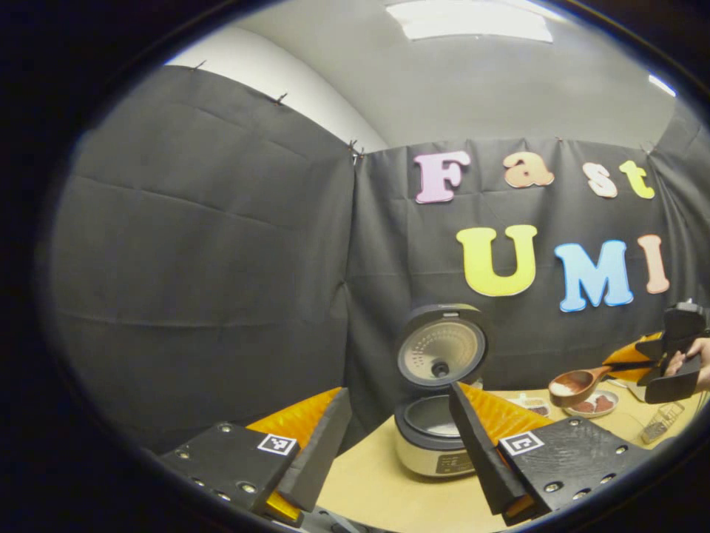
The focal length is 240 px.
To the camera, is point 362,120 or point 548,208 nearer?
point 548,208

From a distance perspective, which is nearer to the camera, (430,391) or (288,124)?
(430,391)

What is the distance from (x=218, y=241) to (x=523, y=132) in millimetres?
3269

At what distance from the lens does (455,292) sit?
0.915 m

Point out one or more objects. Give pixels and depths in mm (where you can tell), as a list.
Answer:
- rice cooker [434,444]: 324 mm
- wooden spoon [575,383]

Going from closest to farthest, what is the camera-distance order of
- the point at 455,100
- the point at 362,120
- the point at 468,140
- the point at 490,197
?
the point at 490,197
the point at 468,140
the point at 455,100
the point at 362,120

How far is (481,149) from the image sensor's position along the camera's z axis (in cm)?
101.5

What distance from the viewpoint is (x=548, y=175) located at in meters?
0.783

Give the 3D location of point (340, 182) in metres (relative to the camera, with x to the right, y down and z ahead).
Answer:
(-0.097, -0.534, 1.261)

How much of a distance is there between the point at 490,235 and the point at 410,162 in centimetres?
67.8

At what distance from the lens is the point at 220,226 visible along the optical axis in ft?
2.323

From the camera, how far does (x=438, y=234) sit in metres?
1.024

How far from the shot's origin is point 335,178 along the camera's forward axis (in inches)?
48.66

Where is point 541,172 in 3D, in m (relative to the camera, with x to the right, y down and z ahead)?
(0.882, -0.543, 0.808)

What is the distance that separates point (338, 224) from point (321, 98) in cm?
192.8

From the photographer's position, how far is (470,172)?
3.348 ft

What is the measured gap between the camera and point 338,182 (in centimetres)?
125.1

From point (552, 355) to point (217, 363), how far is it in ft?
4.131
